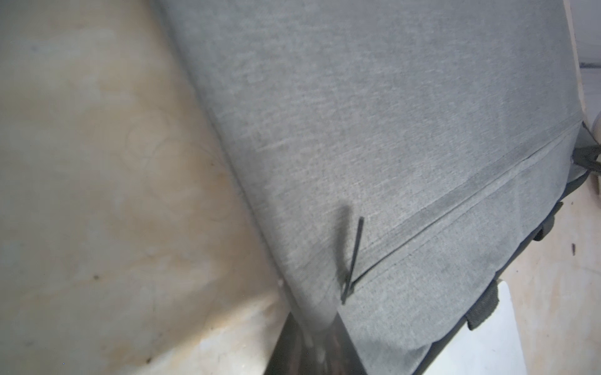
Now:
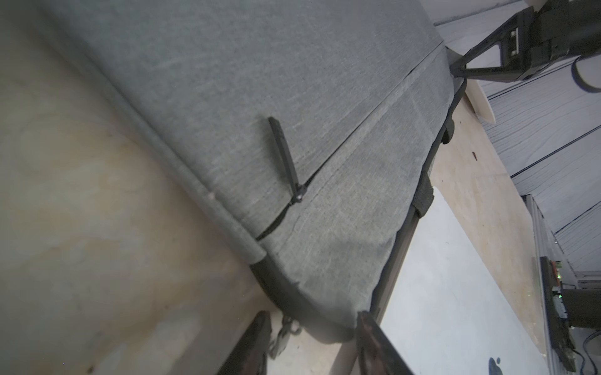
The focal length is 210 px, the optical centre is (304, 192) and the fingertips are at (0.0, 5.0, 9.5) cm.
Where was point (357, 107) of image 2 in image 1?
[446, 196]
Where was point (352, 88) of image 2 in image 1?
[450, 173]
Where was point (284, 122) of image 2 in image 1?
[362, 211]
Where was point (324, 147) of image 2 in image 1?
[390, 240]
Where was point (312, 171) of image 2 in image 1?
[367, 267]
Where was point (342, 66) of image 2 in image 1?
[449, 145]
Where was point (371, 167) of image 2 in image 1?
[433, 268]
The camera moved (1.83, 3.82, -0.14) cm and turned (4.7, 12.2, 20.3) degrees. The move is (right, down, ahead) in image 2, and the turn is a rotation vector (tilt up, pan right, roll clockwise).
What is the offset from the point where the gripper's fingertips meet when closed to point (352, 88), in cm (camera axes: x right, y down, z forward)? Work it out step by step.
Match in image 1: (450, 173)
Lens distortion: small, but non-square pixels can throw off triangulation
Estimated depth ≈ 13.0 cm
Right of the camera ≈ 3.0 cm
Down from the camera ≈ -6.0 cm
Offset = (right, down, depth) - fingertips = (3.0, -6.0, 13.0) - (0.0, 5.0, 9.5) = (3.0, -11.0, 3.5) cm
Between the fingers? no
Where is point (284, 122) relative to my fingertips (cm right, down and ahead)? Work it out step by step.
Match in image 1: (362, 211)
Lens distortion: small
Corrected for the turn = (362, 211) rotated by (-4.7, -12.2, -20.3) degrees = (323, 214)
Parallax in y = 214 - 122 = 92 px
Pixels from centre = 214 - 192 = 22 px
Depth = (focal length × move down - pixels from centre × move ahead) / parallax = (210 × 3.82 - 22 × (-0.14)) / 92 = (802.2 - (-3.08)) / 92 = 805.28 / 92 = 8.8 cm
Right of the camera ≈ -0.8 cm
Down from the camera ≈ -2.7 cm
Offset = (right, down, depth) - fingertips = (-0.8, -2.7, 8.8) - (0.0, 5.0, 9.5) = (-0.8, -7.7, -0.7) cm
Between the fingers? no
